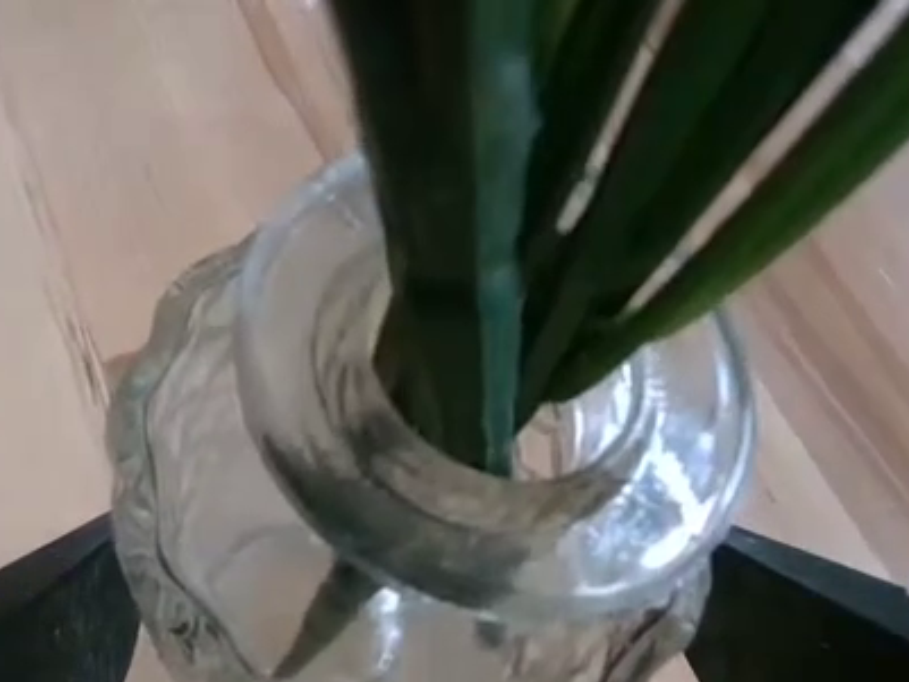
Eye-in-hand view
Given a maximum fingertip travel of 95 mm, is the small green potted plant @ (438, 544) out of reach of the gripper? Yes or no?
No.
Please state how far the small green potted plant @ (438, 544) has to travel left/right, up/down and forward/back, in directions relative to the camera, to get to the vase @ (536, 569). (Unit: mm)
Right by 9 mm, down by 2 mm and forward by 0 mm.
